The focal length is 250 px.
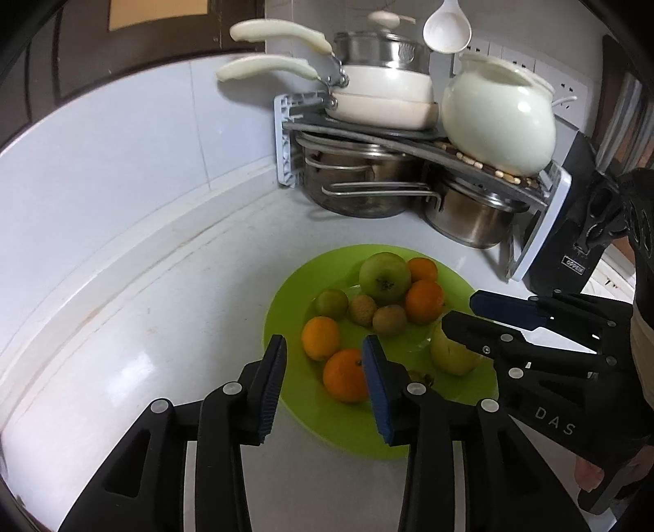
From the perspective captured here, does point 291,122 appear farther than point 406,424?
Yes

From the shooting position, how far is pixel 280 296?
0.750ft

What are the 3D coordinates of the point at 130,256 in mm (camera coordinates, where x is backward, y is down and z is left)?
(-244, -26, 242)

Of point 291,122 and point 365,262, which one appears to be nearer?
point 365,262

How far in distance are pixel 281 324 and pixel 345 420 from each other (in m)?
0.096

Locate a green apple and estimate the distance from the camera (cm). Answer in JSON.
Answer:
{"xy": [384, 276], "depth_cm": 21.8}

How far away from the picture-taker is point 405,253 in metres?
0.276

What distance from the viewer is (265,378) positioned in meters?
0.087

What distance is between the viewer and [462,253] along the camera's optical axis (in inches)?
12.30

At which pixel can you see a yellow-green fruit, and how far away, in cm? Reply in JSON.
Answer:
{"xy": [454, 356], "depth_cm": 16.6}

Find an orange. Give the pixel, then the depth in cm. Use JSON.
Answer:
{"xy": [346, 375], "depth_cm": 16.0}

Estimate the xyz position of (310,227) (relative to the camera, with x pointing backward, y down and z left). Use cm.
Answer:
(-34.1, -6.8, 2.0)

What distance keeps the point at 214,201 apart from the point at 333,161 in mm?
175

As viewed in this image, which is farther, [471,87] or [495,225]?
[495,225]

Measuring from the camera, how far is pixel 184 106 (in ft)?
0.725

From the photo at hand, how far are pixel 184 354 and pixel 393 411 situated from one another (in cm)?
20.4

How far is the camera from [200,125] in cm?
25.5

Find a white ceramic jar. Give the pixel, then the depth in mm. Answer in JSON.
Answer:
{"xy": [499, 119], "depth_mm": 166}

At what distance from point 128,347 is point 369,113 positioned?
1.275ft

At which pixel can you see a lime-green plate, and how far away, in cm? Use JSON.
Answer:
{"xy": [348, 430], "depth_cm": 15.1}

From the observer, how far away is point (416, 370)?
0.625ft

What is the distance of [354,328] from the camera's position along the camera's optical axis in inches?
8.73

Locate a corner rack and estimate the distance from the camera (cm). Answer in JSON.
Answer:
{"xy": [286, 139], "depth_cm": 34.4}
